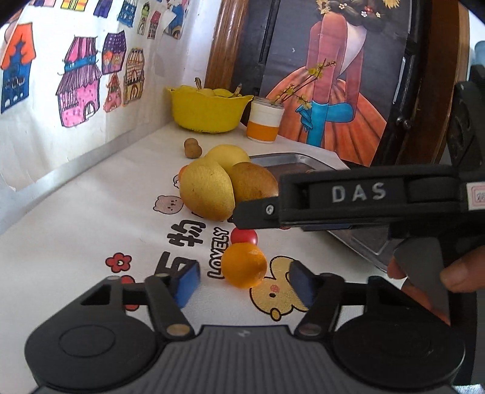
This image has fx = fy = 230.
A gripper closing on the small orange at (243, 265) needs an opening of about 0.03 metres.
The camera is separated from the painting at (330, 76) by 0.73 metres.
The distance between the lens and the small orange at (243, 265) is 0.15 metres.
